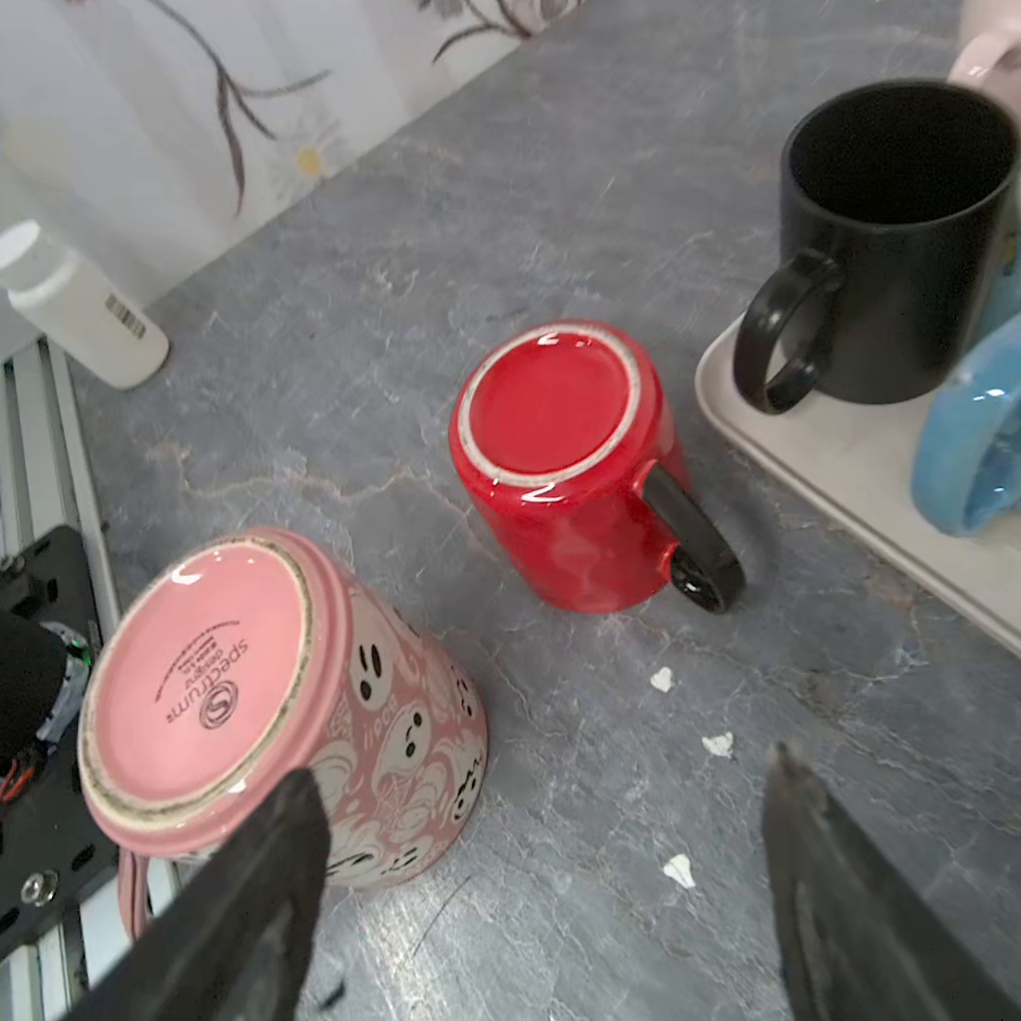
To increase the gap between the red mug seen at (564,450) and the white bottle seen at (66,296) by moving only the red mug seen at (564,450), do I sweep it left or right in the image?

right

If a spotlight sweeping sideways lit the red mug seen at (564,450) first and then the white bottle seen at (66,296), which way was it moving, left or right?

left

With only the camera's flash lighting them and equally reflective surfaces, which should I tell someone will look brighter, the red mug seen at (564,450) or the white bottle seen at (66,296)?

the red mug

